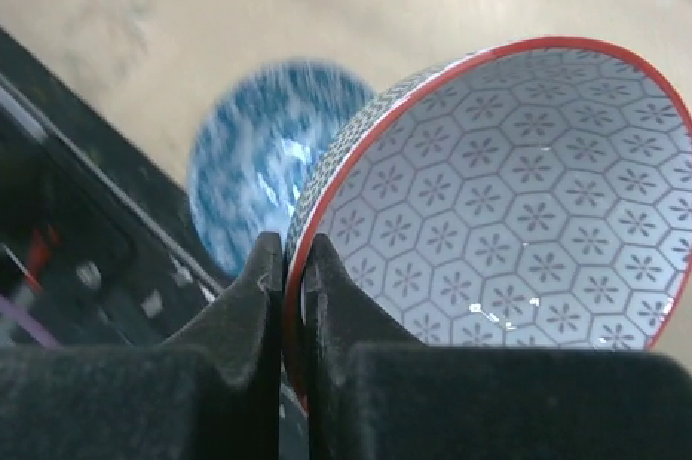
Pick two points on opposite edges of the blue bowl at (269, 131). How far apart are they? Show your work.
Actual span ≈ 11.1 cm
Opposite edges: (204, 242), (318, 63)
Span in pixels = √((318 − 204)² + (242 − 63)²) = 212 px
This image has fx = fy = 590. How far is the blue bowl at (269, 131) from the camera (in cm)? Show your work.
Distance = focal length × actual span / span in pixels = 590 × 11.1 / 212 = 30.9 cm
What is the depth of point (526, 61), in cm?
14.3
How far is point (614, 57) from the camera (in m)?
0.138
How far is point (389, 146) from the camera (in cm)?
15.7
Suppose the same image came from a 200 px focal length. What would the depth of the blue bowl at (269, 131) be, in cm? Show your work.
Distance = focal length × actual span / span in pixels = 200 × 11.1 / 212 = 10.5 cm
